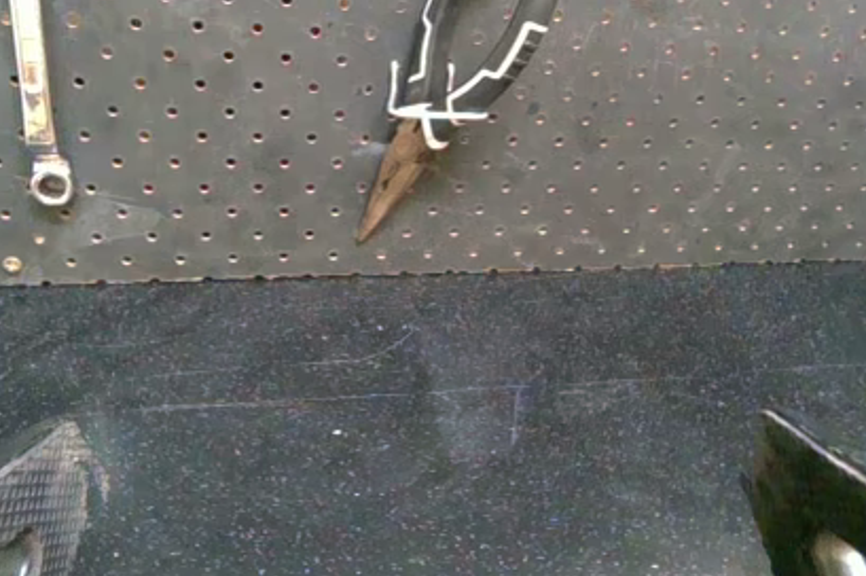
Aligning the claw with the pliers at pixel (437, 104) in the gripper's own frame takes 0.2 cm to the right and 2.6 cm down.
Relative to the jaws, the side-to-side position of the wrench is 17.2 cm to the left.
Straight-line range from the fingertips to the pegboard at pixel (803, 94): 37.3 cm.
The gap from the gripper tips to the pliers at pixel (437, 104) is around 23.6 cm.
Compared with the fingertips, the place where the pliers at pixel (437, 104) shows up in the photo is higher.
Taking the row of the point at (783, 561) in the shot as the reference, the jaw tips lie above it.
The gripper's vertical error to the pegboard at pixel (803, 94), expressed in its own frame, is 4.0 cm down.
